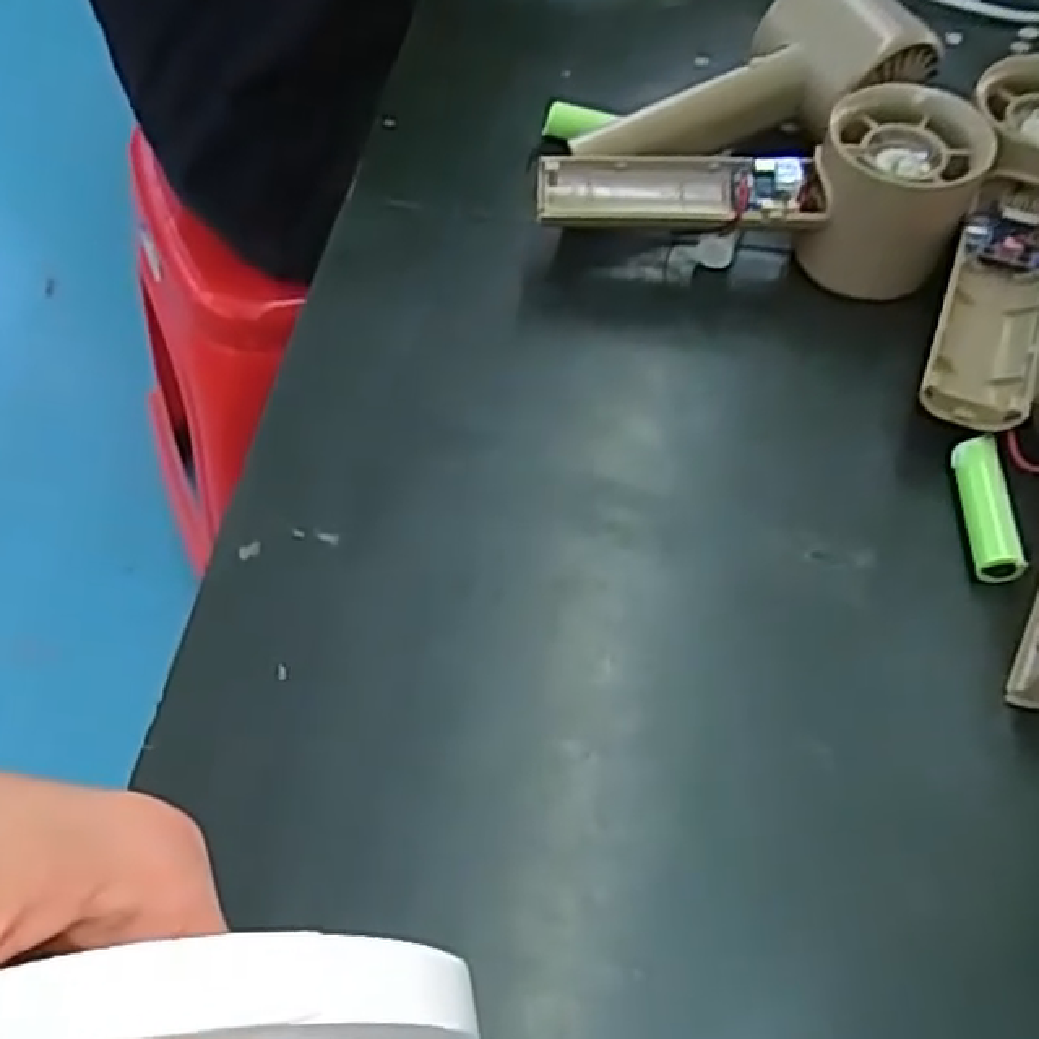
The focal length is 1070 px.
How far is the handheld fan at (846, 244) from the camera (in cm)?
40.3
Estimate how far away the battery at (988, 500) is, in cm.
35.1
